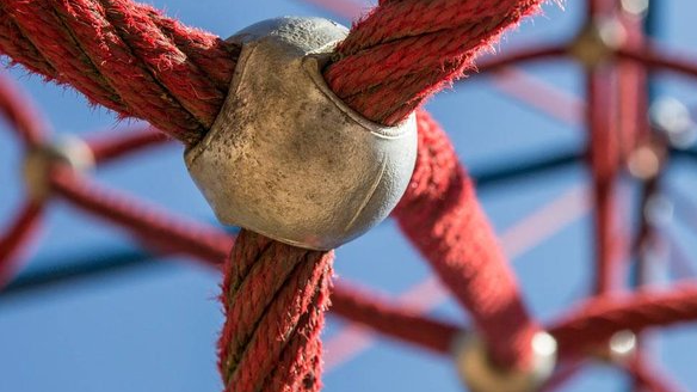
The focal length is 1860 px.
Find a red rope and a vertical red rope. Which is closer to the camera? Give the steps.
Red rope: at (219, 252), depth ~ 185.6 cm
Vertical red rope: at (604, 146), depth ~ 243.3 cm
Depths: 185.6 < 243.3
Answer: red rope
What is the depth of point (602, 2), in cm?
250.1
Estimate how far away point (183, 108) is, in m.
1.224
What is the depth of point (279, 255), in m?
1.262
